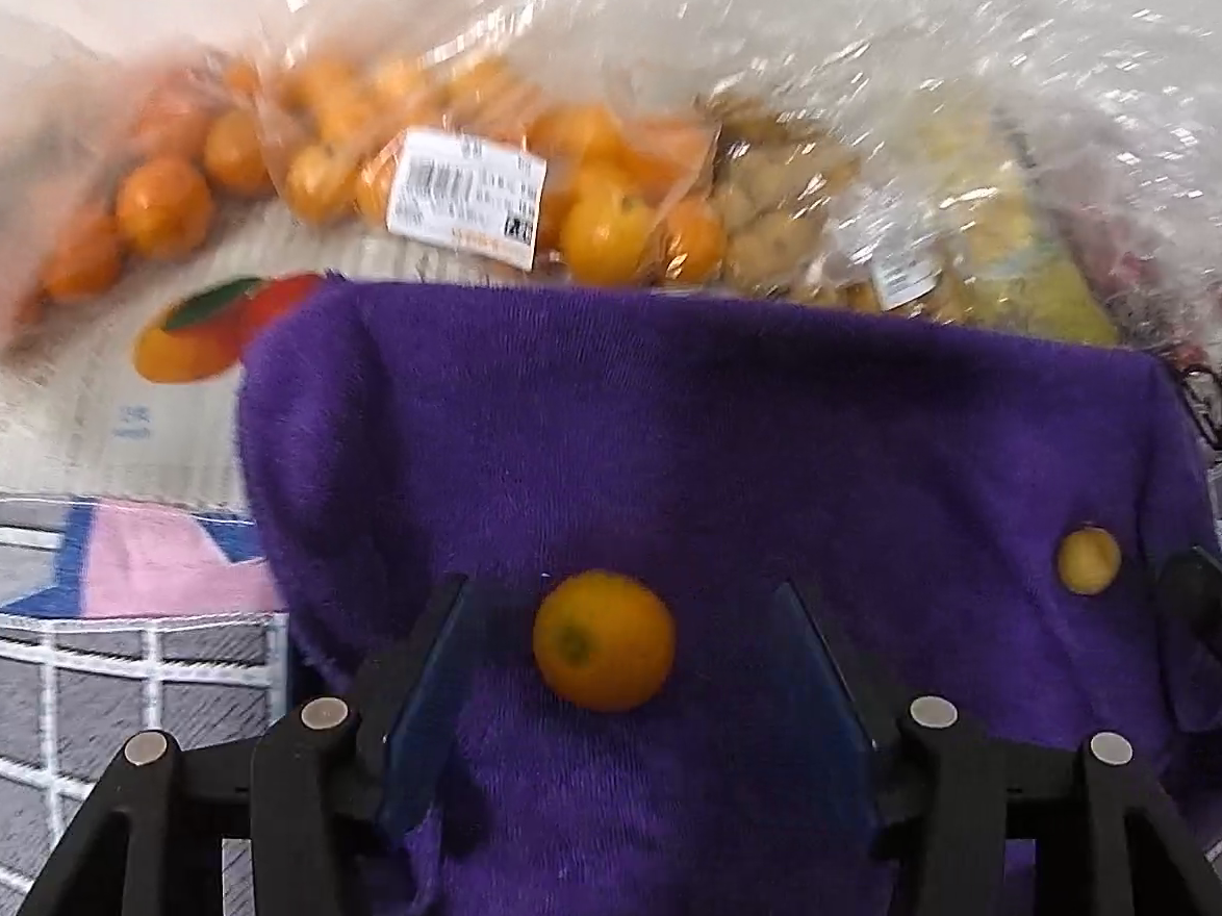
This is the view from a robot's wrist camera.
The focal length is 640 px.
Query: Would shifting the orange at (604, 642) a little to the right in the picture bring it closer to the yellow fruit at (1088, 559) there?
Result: Yes
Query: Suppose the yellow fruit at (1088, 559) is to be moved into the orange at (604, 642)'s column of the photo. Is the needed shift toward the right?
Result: No
